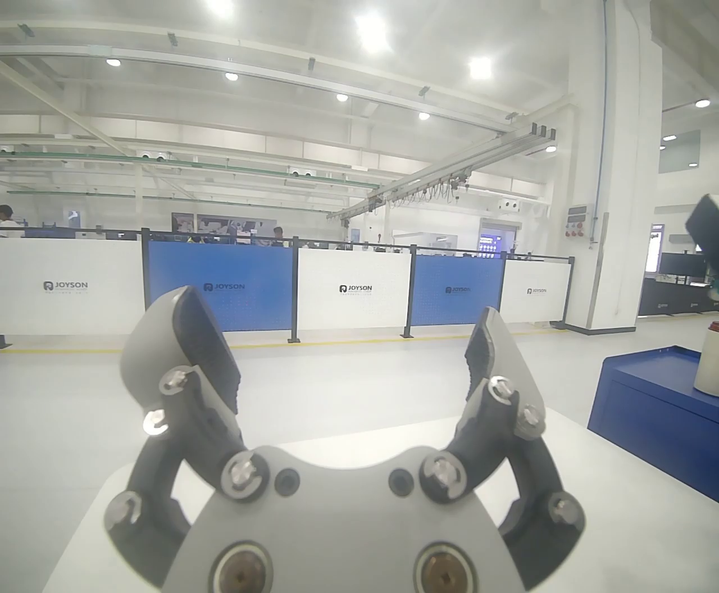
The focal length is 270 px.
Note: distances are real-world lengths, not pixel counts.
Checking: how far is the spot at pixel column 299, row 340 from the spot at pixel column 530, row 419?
317 centimetres
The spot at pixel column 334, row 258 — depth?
310 centimetres
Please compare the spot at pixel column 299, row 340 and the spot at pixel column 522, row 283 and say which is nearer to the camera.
the spot at pixel column 299, row 340
